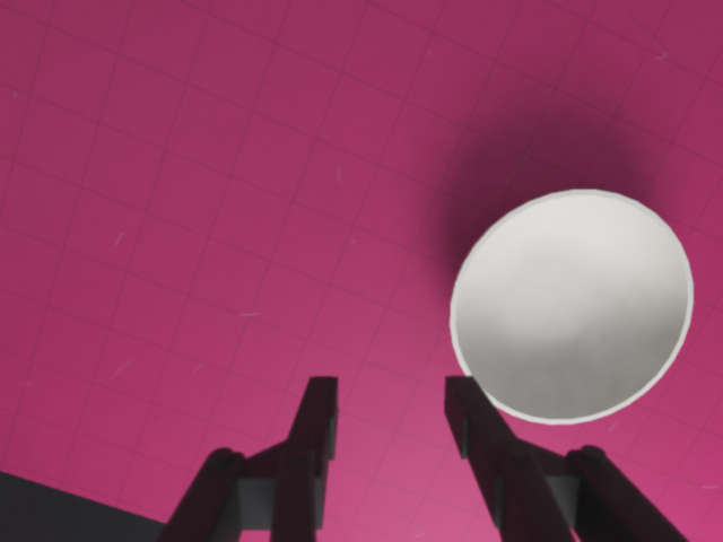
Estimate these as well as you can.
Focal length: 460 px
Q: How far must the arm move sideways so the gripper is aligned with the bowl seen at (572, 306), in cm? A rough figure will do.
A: right 13
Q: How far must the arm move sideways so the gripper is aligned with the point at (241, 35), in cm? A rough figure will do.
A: left 8
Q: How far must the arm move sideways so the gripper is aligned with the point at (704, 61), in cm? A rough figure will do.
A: right 19
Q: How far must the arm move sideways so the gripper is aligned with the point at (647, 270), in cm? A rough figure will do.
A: right 16
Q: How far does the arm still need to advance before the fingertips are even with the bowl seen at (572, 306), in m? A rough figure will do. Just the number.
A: 0.16
